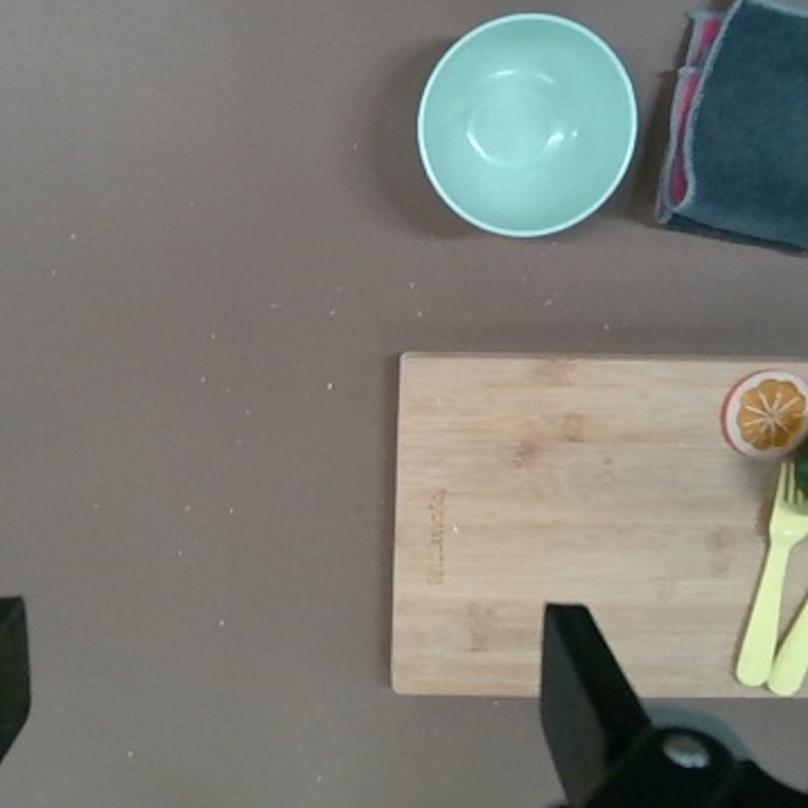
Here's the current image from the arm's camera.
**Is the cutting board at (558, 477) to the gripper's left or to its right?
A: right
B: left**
A

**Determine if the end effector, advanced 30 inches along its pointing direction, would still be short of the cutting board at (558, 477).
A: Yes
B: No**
B

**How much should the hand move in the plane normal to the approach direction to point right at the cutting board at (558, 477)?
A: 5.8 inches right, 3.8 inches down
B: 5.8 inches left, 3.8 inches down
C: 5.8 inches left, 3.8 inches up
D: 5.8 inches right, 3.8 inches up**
A

